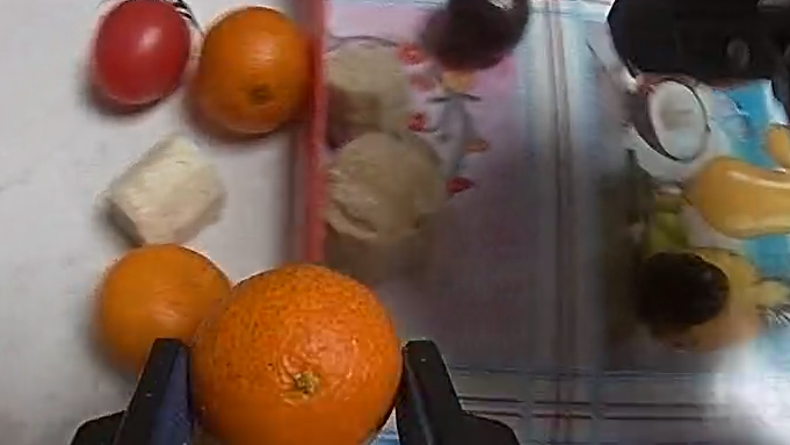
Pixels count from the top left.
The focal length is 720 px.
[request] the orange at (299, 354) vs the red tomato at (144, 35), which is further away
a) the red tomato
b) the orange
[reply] a
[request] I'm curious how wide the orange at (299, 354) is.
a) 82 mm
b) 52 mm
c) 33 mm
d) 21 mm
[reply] c
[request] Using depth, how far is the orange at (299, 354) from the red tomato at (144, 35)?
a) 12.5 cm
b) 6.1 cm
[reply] a
